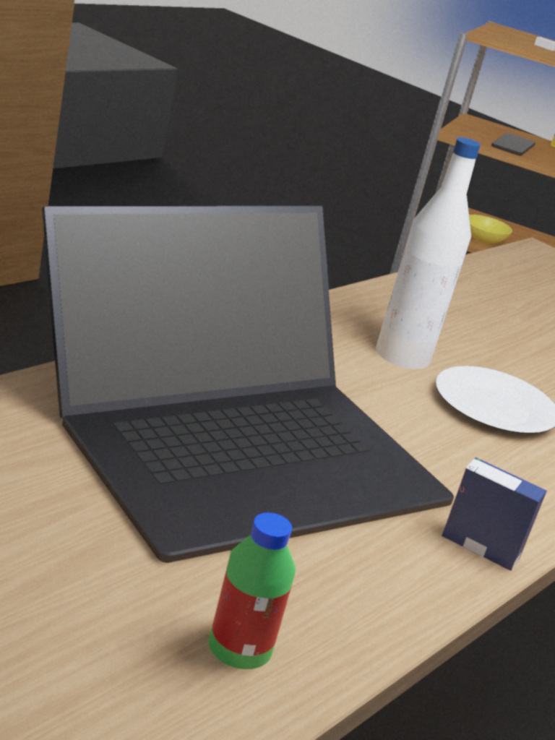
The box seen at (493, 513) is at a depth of 1087 mm.
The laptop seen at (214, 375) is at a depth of 1247 mm.
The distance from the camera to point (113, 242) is 1181 mm.
